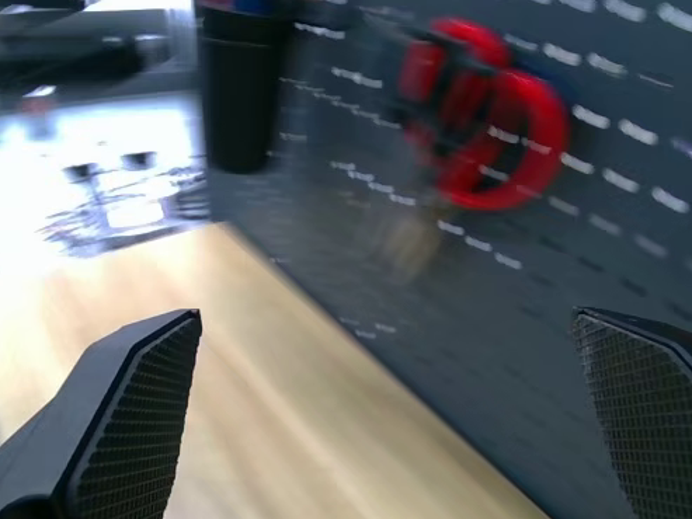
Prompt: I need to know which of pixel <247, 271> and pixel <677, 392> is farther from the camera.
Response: pixel <247, 271>

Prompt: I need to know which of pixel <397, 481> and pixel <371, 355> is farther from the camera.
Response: pixel <371, 355>

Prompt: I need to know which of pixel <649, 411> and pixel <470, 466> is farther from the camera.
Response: pixel <470, 466>

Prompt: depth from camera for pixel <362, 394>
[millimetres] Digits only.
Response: 435

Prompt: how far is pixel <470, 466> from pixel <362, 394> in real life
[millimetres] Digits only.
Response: 98

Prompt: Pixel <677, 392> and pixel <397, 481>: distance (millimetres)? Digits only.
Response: 325

